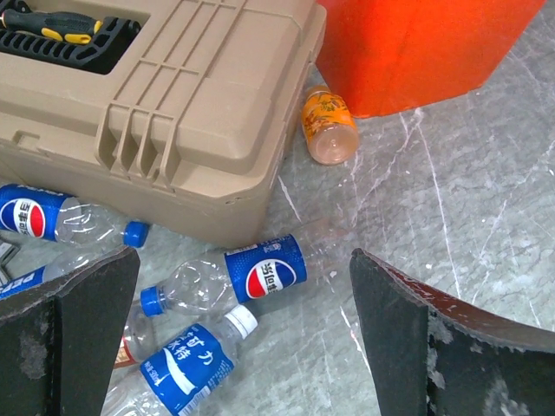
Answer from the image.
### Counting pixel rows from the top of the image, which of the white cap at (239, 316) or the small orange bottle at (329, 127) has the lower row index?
The small orange bottle.

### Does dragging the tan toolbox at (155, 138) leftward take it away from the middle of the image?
Yes.

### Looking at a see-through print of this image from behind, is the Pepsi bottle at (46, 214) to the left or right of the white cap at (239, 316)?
Right.

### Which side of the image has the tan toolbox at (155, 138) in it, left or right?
Left.

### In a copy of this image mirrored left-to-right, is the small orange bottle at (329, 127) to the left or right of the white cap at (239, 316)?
Left.

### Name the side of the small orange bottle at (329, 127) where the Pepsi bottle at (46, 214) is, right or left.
Left.

